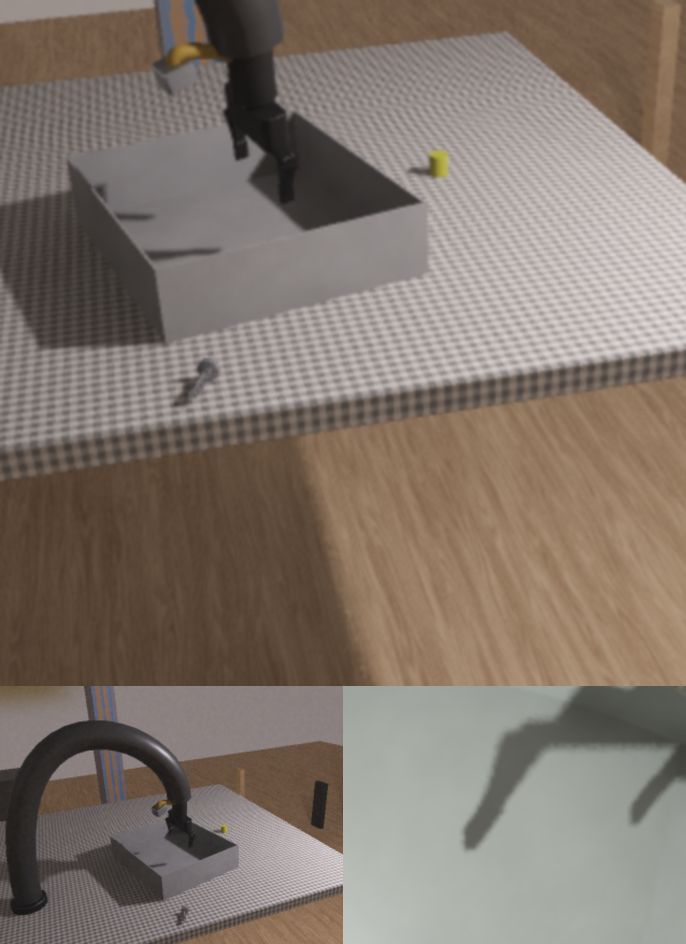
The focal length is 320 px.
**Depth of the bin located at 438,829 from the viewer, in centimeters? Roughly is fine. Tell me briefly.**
About 18 centimeters.

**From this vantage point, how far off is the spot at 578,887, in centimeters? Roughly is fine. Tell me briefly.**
Close to 21 centimeters.

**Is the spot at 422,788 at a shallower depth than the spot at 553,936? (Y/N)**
Y.

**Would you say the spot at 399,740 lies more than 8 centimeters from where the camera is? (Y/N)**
Y.

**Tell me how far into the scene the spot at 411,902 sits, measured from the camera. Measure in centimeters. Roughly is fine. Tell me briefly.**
About 18 centimeters.

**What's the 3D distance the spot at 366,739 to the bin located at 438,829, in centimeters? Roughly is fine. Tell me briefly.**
They're about 7 centimeters apart.

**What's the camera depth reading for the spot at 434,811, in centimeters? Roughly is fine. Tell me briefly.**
Estimated at 18 centimeters.

